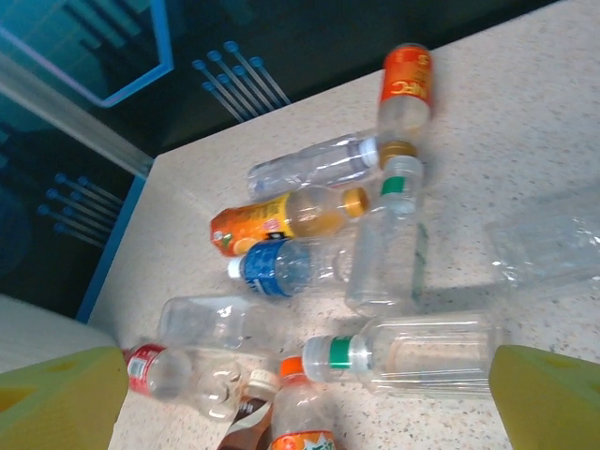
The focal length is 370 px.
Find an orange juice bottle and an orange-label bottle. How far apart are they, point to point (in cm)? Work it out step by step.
Orange juice bottle: at (309, 211), depth ≈ 40.6 cm
Orange-label bottle: at (407, 77), depth ≈ 40.6 cm
Difference in the image plane ≈ 18.4 cm
Depth difference = 40.6 - 40.6 = 0.0 cm
Total distance = √(difference in the image plane² + depth difference²) = √(18.4² + 0.0²) = 18.4 cm
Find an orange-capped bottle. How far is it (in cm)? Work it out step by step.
Location: (405, 103)
Edges: (380, 105), (431, 108)
Size in the image = √((431 - 380)² + (108 - 105)²) = 51 px
True size ≈ 5.5 cm
Distance = focal length · true size / size in the image = 370 · 5.5 / 51 = 39.9 cm
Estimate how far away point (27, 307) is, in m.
0.50
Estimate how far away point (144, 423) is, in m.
0.47
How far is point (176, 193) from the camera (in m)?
0.69
